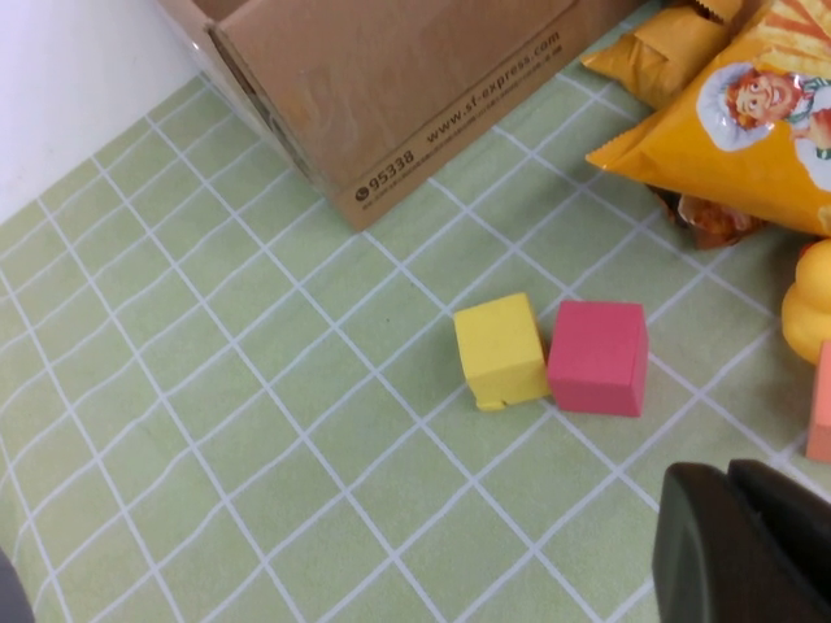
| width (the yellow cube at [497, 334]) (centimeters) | 3.5 |
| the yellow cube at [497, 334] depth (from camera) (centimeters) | 34.6 |
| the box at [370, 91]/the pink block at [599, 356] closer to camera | pink block |
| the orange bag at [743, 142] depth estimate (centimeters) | 30.8 |
